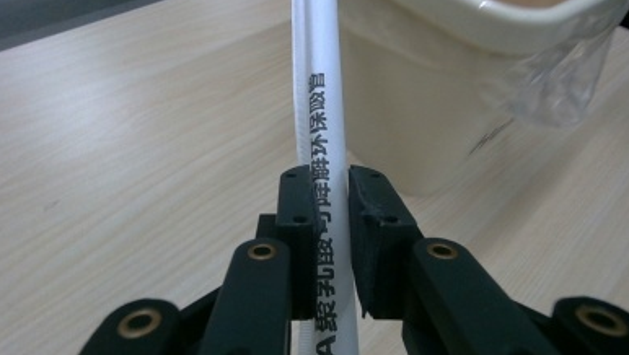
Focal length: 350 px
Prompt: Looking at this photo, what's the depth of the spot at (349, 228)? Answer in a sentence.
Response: The camera is separated from the spot at (349, 228) by 98 millimetres.

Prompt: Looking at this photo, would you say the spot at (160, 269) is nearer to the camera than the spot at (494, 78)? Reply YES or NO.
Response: NO.

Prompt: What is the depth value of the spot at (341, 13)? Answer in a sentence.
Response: The spot at (341, 13) has a depth from the camera of 206 millimetres.

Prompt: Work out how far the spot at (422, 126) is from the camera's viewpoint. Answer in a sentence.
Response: Seen from the camera, the spot at (422, 126) lies at a depth of 213 millimetres.

